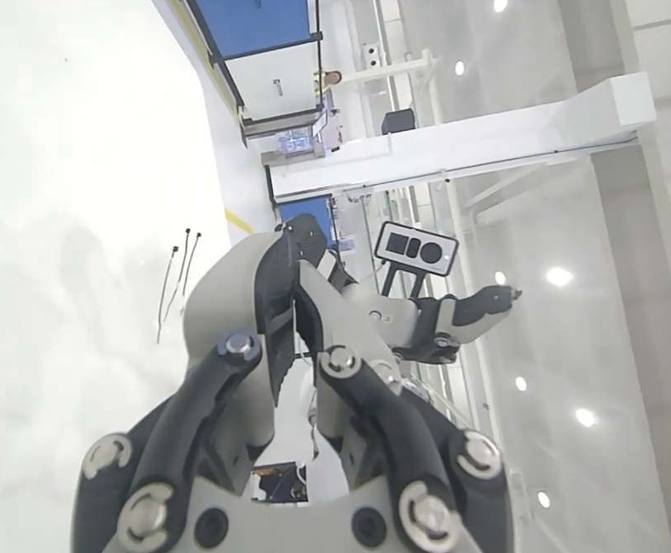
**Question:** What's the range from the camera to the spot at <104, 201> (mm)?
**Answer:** 284

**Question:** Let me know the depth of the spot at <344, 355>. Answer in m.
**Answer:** 0.089

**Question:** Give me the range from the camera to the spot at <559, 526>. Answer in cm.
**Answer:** 438.5

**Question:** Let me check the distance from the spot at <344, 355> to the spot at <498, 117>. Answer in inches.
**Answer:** 152.2

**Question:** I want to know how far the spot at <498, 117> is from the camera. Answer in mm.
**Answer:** 3388

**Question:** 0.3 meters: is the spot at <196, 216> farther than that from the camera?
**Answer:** yes

